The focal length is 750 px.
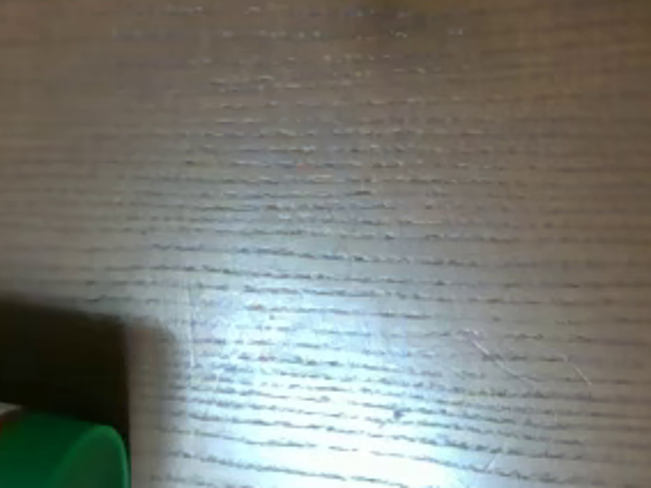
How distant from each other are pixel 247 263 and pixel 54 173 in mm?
60

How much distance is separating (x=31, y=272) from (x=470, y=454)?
138 millimetres

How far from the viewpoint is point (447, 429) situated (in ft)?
0.69

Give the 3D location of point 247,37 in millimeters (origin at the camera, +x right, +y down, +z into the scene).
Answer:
(-20, -52, 190)

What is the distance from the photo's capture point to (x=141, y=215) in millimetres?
208

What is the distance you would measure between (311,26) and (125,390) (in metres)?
0.12

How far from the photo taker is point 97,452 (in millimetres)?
207

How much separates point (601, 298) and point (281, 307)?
0.09 m

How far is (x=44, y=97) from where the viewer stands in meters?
0.20

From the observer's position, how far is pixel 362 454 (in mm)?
216

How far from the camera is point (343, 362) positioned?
8.24 inches

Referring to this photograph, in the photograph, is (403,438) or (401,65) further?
(403,438)

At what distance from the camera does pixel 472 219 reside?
19.3 cm

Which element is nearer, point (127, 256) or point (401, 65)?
point (401, 65)

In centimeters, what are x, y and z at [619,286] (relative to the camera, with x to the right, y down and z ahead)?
(7.6, 1.1, 19.1)

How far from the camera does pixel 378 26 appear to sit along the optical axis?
0.18 meters

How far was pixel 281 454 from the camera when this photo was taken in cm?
22.1

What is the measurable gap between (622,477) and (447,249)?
8.2 cm

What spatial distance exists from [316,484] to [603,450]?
0.08 m

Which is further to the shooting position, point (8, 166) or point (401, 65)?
point (8, 166)

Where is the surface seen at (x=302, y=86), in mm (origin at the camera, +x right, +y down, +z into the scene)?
(-6, -40, 191)
